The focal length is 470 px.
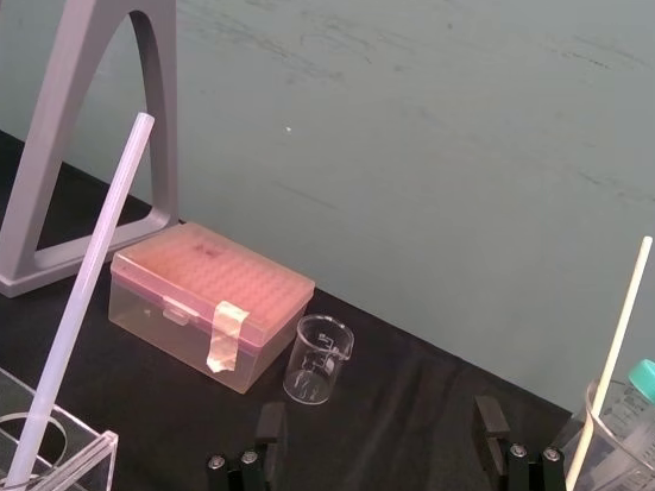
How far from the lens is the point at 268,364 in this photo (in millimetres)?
328

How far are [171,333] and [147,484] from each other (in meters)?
0.10

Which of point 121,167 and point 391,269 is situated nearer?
point 121,167

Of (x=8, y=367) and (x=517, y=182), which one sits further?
(x=517, y=182)

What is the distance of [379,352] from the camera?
0.39 meters

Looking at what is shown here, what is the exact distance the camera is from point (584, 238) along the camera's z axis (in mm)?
603

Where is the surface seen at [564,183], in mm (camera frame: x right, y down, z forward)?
(308, -80, 591)

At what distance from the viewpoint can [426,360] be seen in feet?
1.31

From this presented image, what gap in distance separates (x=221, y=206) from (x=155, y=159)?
0.39m

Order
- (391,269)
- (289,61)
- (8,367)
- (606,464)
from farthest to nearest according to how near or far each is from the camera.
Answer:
(391,269), (289,61), (8,367), (606,464)

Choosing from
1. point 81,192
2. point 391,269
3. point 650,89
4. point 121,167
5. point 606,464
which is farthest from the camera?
point 391,269

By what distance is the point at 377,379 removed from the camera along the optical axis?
14.18 inches

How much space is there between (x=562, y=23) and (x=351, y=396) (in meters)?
0.50

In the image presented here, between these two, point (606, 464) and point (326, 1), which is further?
point (326, 1)

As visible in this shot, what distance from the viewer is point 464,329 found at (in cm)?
70.6

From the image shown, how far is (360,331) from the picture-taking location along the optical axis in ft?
1.34

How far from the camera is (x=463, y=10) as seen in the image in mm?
573

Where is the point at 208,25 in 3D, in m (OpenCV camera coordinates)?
(-0.175, -0.325, 0.701)

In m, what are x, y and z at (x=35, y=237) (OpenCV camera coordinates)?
(-0.193, -0.005, 0.317)

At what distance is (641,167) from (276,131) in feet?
1.63

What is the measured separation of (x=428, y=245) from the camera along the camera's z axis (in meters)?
0.69

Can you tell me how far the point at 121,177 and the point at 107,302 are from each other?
0.19 meters

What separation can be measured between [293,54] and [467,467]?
0.57m
